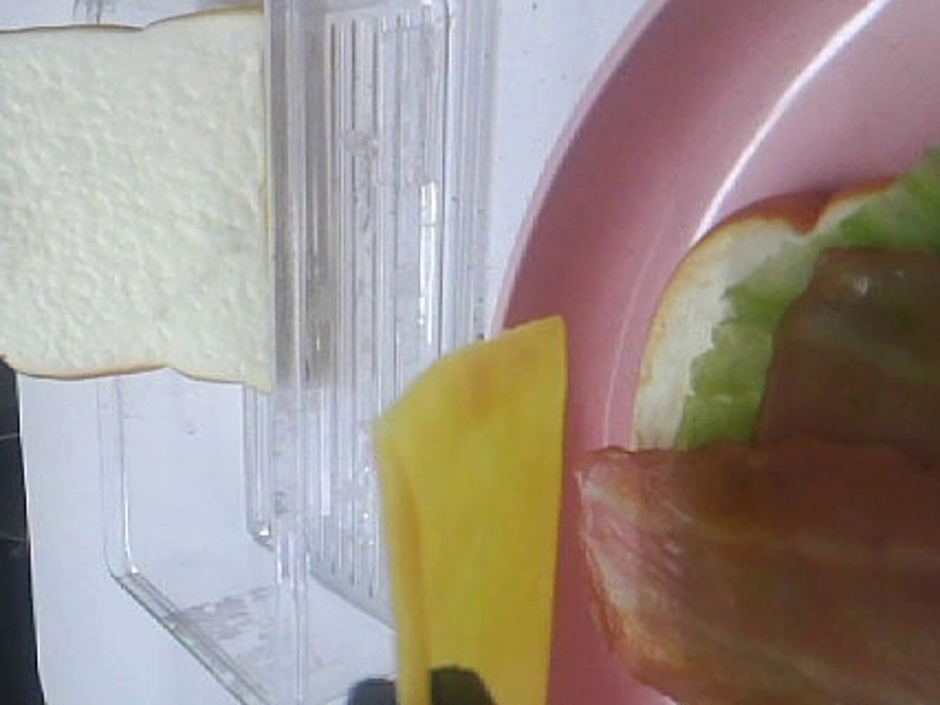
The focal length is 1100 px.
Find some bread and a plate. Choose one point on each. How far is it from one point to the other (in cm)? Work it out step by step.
Bread: pixel (71, 201), depth ≈ 32.1 cm
Plate: pixel (740, 91), depth ≈ 17.6 cm
Gap in the image plane ≈ 15.0 cm
Depth gap = 32.1 − 17.6 = 14.5 cm
Total distance = √(gap in the image plane² + depth gap²) = √(15.0² + 14.5²) = 20.9 cm
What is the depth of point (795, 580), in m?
0.152
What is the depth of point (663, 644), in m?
0.175
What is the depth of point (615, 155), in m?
0.187
